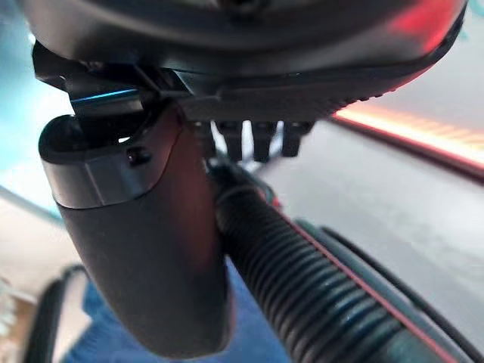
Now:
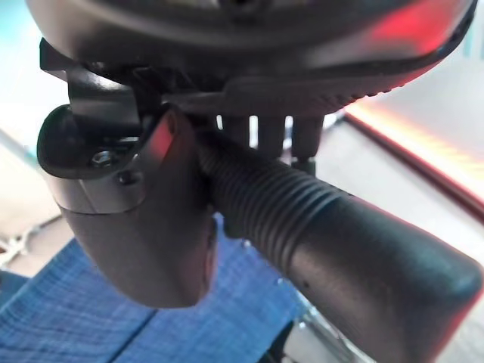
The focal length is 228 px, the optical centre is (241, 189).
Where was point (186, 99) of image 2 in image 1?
on the gripper
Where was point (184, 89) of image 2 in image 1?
on the gripper
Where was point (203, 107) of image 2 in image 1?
on the gripper
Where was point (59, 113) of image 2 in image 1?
on the gripper
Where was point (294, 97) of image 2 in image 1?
on the gripper
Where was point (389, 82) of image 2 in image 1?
on the gripper
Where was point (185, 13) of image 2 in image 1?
on the gripper
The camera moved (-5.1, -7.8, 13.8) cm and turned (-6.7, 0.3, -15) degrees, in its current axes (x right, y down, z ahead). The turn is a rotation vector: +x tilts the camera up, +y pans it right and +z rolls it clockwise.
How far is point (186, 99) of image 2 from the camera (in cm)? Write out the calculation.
Same point in image 1: it moves with the camera, so can't triangulate
Depth ≈ 6.8 cm
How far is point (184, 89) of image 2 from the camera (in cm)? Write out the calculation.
Same point in image 1: it moves with the camera, so can't triangulate
Depth ≈ 6.3 cm
